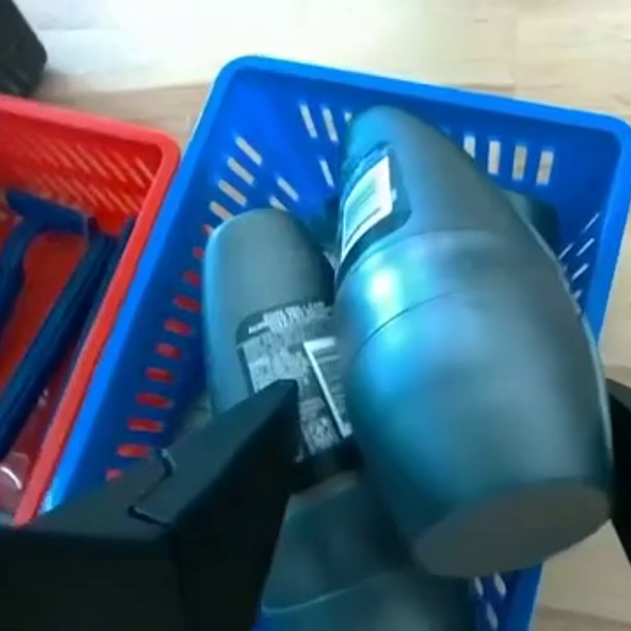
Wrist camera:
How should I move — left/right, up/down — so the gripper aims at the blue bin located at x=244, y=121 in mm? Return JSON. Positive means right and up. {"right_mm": -55, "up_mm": 50}
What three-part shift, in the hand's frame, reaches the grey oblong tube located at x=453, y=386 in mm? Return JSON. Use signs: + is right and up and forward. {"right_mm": -3, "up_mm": 20, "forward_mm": -27}
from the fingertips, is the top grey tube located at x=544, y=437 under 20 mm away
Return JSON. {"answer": false}
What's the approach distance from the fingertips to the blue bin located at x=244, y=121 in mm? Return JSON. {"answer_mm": 75}
